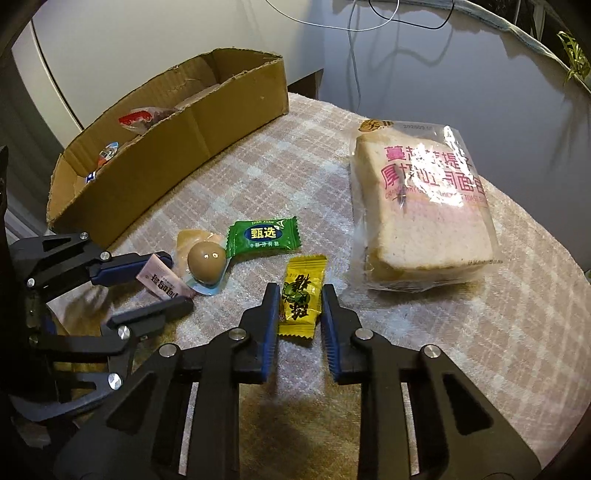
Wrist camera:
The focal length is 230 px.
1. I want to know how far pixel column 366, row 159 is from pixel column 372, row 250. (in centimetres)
5.7 cm.
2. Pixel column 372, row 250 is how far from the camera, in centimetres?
11.3 cm.
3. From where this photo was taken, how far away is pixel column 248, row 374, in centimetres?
6.3 cm.
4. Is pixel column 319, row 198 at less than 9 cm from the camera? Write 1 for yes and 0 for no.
0
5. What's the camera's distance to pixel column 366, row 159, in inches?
5.1 in.
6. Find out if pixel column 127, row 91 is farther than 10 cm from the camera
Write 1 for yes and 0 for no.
1
